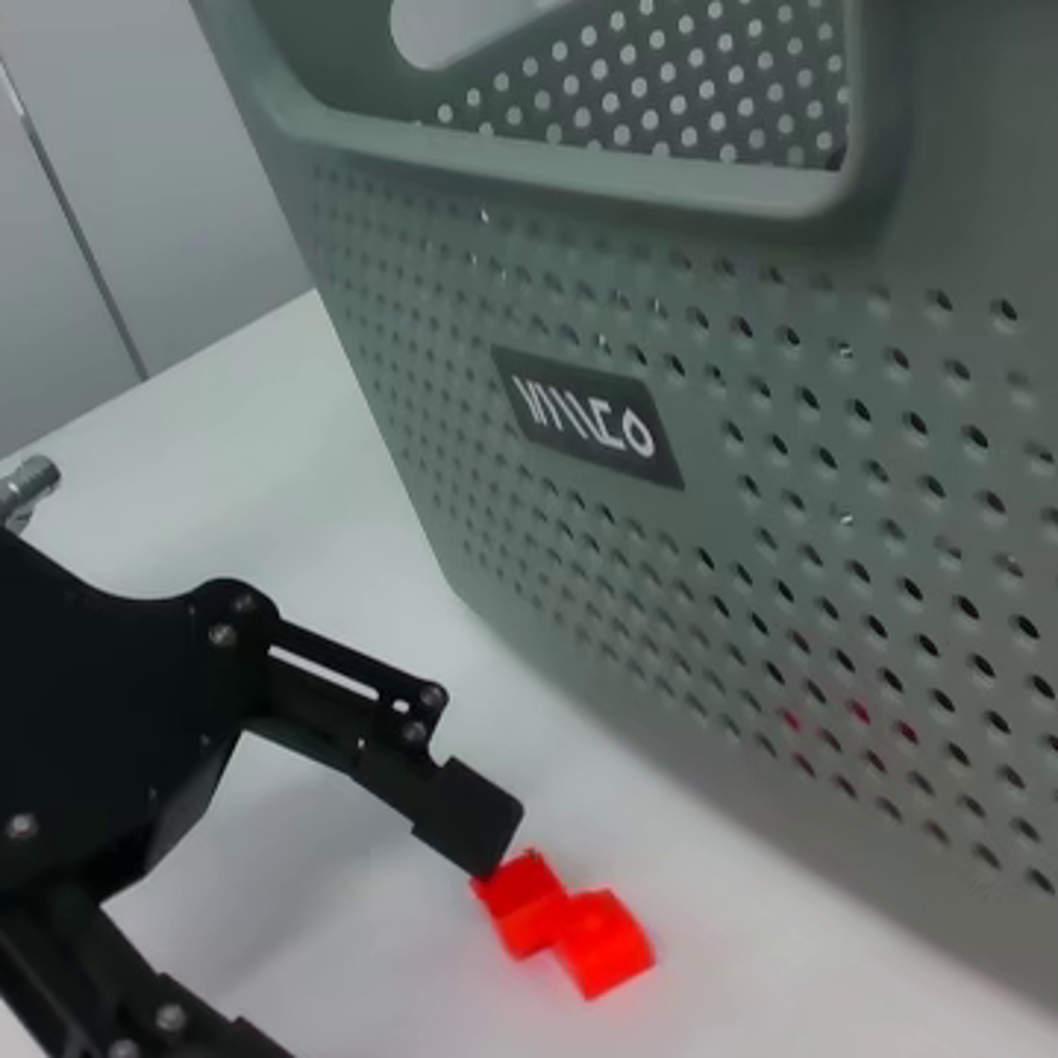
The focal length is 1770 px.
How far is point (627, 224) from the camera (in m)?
0.275
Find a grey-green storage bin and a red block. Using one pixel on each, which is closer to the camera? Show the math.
Grey-green storage bin: pixel (836, 456), depth ≈ 26.3 cm
Red block: pixel (606, 947), depth ≈ 34.8 cm
Depths: 26.3 < 34.8
Closer: grey-green storage bin
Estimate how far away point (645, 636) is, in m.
0.352
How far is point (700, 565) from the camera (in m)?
0.316
